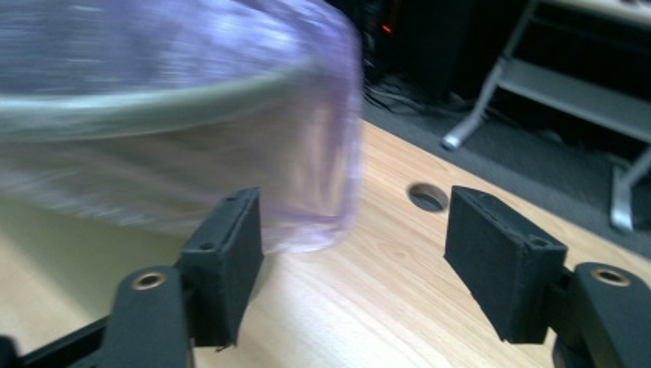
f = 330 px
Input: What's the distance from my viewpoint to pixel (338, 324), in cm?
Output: Estimated at 25.9 cm.
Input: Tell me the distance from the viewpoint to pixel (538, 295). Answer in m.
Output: Estimated at 0.069 m.
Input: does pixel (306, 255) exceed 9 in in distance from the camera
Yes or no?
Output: Yes.
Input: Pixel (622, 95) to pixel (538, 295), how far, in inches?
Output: Somewhere around 78.4 in.
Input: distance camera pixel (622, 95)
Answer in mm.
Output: 1508 mm, roughly.
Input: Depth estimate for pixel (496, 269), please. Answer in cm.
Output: Close to 7.6 cm.
